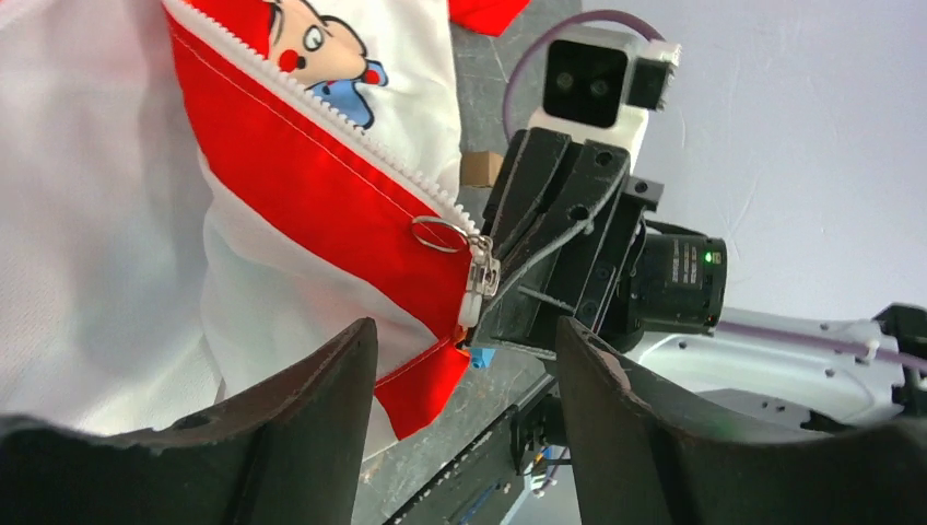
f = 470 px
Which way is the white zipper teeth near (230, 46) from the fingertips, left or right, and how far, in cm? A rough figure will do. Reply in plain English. My estimate is 7 centimeters left.
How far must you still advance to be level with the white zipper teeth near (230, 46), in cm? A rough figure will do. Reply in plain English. I'd say 6 centimeters.
